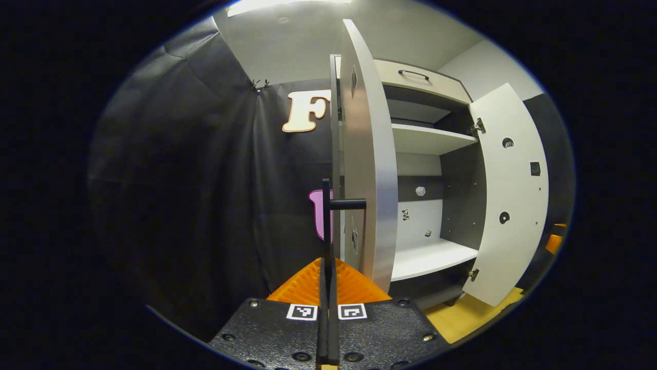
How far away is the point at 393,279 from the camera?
33.0 cm

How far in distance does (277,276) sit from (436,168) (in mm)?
1020

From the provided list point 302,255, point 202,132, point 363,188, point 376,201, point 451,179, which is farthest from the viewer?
point 302,255

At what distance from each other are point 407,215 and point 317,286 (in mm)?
637

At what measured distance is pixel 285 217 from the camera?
0.77 metres

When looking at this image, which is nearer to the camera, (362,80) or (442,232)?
(362,80)

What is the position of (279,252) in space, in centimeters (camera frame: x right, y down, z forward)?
(-25.4, 38.0, 76.2)

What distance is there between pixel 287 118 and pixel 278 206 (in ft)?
1.70

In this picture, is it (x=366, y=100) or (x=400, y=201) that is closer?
(x=366, y=100)

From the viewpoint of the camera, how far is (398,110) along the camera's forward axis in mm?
547

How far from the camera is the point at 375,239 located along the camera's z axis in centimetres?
9.8

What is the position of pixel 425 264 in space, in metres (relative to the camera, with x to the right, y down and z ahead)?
(0.299, 0.273, 0.391)

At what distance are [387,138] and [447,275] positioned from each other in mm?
762

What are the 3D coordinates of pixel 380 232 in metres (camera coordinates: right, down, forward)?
(0.033, 0.032, 0.098)

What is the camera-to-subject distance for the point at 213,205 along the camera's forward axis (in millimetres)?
481

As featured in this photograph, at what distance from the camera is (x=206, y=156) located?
0.44 m

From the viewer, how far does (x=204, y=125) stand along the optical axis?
39.8 cm

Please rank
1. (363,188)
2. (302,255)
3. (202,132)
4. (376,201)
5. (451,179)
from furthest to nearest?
(302,255)
(451,179)
(202,132)
(363,188)
(376,201)

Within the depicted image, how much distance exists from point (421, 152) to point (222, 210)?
0.85m

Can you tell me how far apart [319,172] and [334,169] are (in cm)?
44.0

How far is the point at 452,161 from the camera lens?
541 mm

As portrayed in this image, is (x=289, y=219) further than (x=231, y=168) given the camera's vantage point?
Yes

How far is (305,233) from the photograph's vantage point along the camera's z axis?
0.77 m
